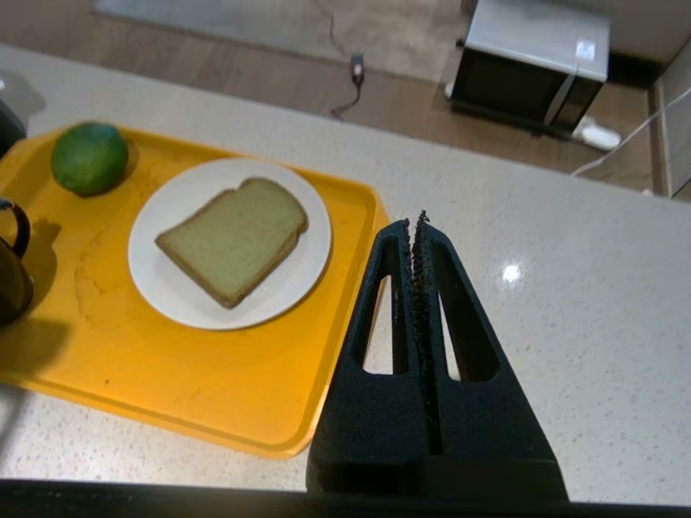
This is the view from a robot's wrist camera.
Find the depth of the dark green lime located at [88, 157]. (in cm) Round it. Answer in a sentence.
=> I'd say 49 centimetres.
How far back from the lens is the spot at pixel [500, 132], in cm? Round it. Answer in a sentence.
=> It's 178 centimetres away.
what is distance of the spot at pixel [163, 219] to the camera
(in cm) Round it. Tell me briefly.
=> About 49 centimetres from the camera.
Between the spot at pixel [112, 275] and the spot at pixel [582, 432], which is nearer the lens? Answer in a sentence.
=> The spot at pixel [582, 432] is closest.
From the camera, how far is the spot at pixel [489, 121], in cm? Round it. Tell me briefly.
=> Estimated at 180 centimetres.
